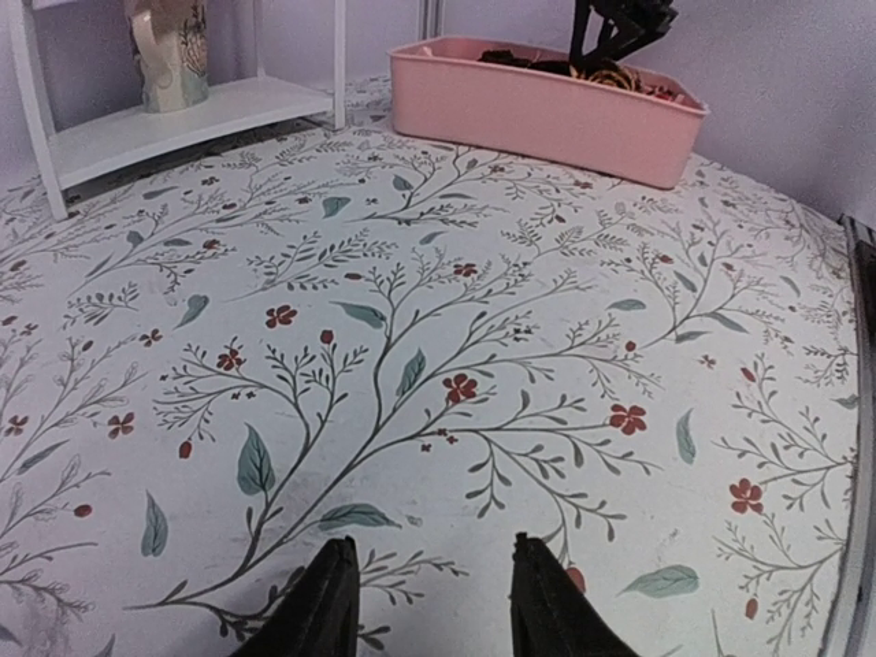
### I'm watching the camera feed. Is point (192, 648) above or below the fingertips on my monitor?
below

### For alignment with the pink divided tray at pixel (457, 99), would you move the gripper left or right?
right

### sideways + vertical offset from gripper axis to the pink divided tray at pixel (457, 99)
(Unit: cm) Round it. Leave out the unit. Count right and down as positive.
[2, -10]

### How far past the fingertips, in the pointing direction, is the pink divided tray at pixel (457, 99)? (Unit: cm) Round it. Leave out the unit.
38

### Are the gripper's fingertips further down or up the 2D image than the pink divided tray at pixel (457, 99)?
down

